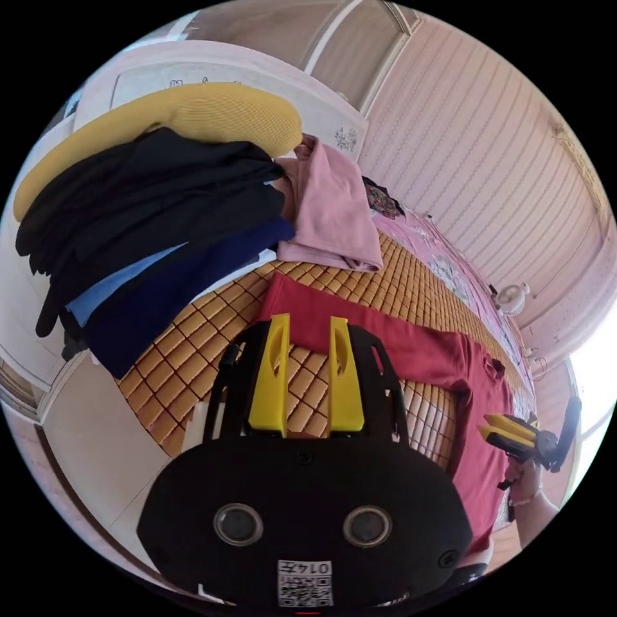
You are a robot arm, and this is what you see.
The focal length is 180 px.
point x=296, y=200 z distance from camera: 26.6 centimetres.
3D distance between point x=353, y=349 and point x=424, y=220: 163.2 centimetres.
deeper of point x=346, y=240 and point x=353, y=349: Point x=346, y=240.
point x=397, y=273 observed depth: 43.9 centimetres.
point x=357, y=187 to point x=397, y=273 straight line: 23.7 centimetres.
depth excess of point x=424, y=220 over point x=357, y=187: 87.0 centimetres.
point x=292, y=167 distance from viewpoint: 29.0 centimetres.
